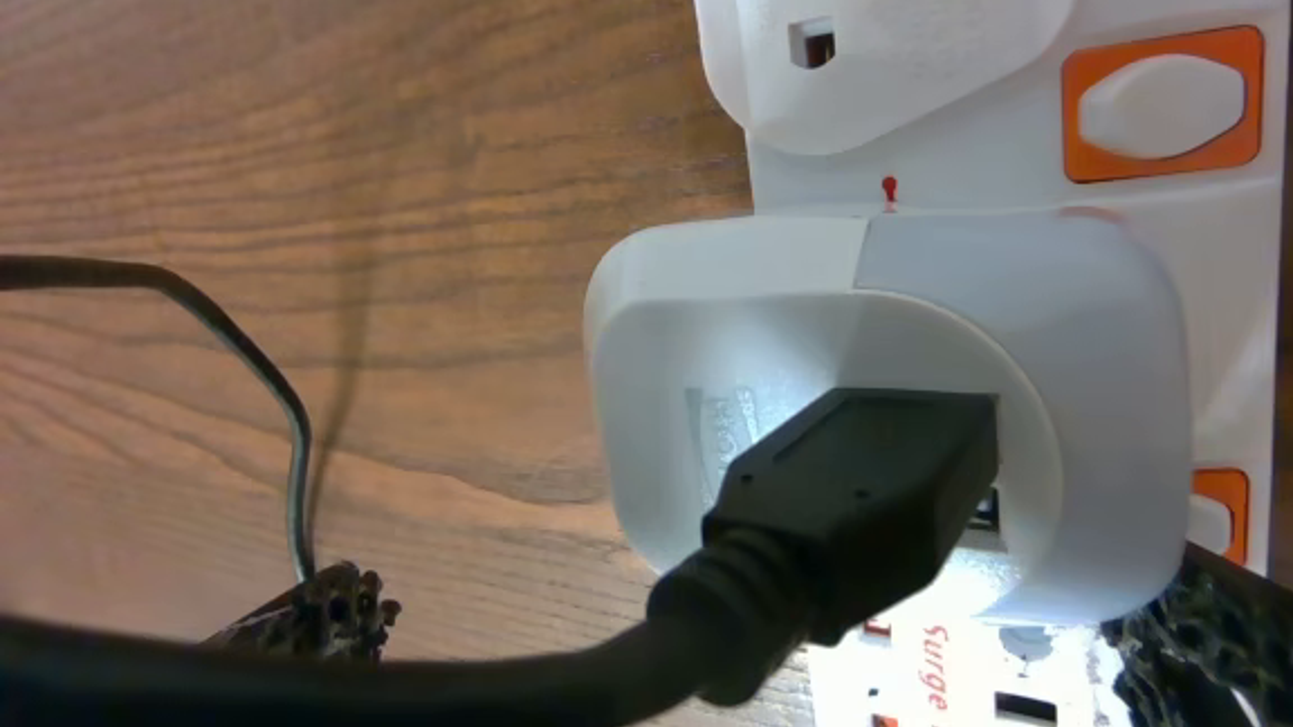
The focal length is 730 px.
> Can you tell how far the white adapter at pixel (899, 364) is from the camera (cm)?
6.9 centimeters
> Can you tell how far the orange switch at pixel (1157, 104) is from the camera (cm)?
8.3 centimeters
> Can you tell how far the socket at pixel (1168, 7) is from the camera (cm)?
8.1 centimeters
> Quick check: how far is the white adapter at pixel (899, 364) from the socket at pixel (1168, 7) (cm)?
5.3 centimeters
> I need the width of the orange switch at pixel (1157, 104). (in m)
0.015 meters
